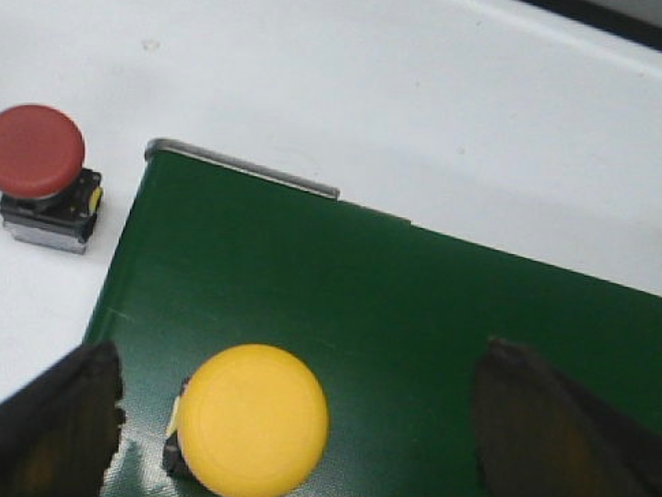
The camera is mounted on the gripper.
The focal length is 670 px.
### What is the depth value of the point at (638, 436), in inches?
Around 3.4 inches

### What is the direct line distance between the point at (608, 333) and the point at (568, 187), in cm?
Around 12.9 centimetres

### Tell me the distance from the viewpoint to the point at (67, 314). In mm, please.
Around 303 millimetres

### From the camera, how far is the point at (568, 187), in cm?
Around 38.9 centimetres

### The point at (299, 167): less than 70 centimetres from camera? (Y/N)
Y

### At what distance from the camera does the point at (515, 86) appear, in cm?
Around 40.6 centimetres

